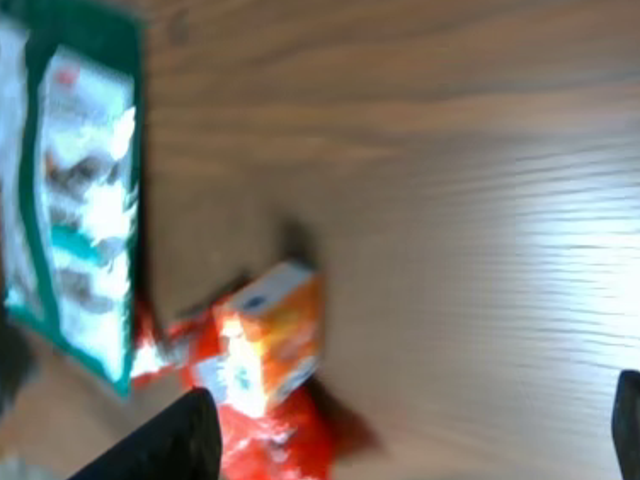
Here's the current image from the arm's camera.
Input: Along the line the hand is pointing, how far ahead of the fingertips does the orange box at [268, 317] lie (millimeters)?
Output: Roughly 161 millimeters ahead of the tips.
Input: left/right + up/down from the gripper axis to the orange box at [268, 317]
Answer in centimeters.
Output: Move 6.8 centimeters left and 8.7 centimeters down.
